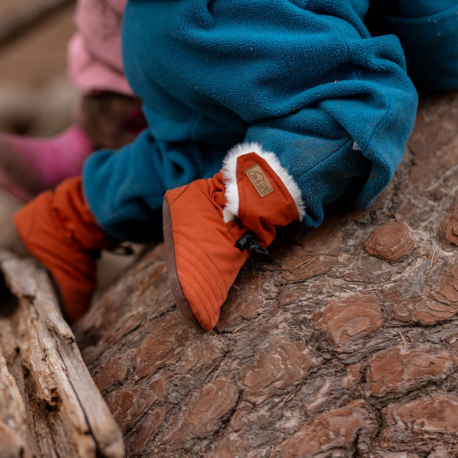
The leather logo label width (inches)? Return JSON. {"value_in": 0.6}
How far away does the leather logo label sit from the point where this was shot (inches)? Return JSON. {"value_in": 24.1}
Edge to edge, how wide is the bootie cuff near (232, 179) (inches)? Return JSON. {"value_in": 3.3}
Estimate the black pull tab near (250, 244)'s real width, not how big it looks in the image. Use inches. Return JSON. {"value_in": 0.7}
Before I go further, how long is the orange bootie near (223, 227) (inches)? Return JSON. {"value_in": 7.1}
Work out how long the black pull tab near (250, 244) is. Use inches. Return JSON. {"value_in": 1.3}
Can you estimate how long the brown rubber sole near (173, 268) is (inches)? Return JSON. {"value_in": 5.1}
